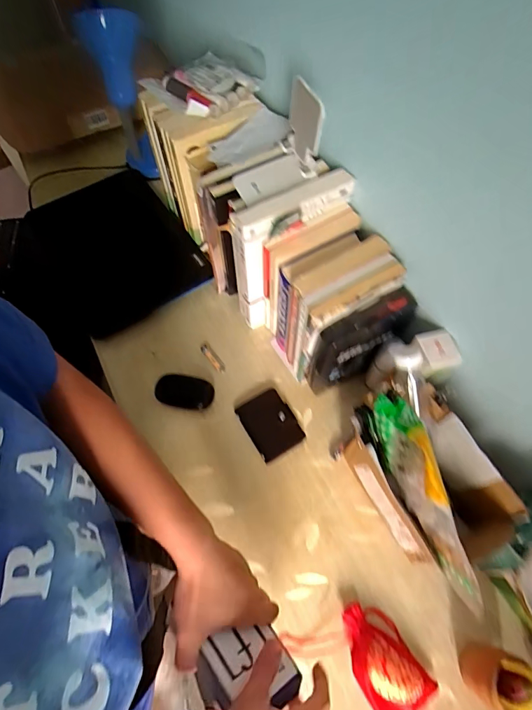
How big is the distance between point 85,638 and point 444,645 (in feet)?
1.496

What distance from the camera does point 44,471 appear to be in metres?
0.301

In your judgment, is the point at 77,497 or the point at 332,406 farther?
the point at 332,406

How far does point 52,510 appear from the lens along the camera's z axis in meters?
0.301

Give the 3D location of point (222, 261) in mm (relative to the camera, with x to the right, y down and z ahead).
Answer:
(-74, -159, 684)

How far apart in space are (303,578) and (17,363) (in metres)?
0.452

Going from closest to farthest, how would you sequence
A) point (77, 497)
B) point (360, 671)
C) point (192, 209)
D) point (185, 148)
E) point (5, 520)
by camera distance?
point (5, 520) < point (77, 497) < point (360, 671) < point (185, 148) < point (192, 209)

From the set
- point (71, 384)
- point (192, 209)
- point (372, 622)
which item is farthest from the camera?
point (192, 209)

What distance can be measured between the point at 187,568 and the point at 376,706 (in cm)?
27.9

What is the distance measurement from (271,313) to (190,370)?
166 millimetres

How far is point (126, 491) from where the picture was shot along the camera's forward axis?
0.391 m

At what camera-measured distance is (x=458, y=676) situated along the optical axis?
49.4cm

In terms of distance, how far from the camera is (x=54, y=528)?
29.3cm

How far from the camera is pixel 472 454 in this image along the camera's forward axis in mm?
470

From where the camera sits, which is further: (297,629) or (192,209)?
(192,209)

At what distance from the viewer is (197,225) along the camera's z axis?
743mm

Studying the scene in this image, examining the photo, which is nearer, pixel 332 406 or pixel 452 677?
pixel 452 677

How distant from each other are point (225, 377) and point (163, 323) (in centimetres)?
15.6

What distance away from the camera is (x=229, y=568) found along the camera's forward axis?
42.3cm

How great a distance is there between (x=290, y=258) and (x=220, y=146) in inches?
8.27

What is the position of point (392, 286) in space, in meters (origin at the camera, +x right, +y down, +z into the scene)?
(0.169, -0.092, 0.538)

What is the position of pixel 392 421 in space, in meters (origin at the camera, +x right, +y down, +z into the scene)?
(0.146, 0.077, 0.465)

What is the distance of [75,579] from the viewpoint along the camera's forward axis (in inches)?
11.33
